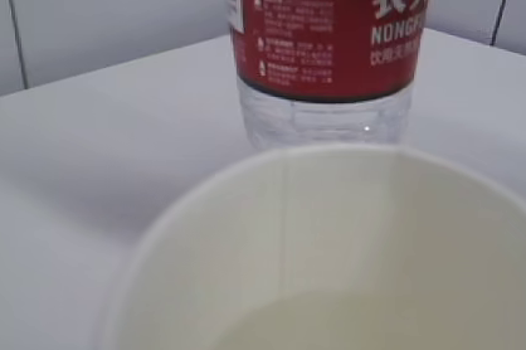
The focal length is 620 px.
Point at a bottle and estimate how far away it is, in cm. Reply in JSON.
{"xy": [326, 37], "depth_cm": 19.2}
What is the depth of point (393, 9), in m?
0.193
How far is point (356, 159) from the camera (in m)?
0.110
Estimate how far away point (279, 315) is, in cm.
12.5
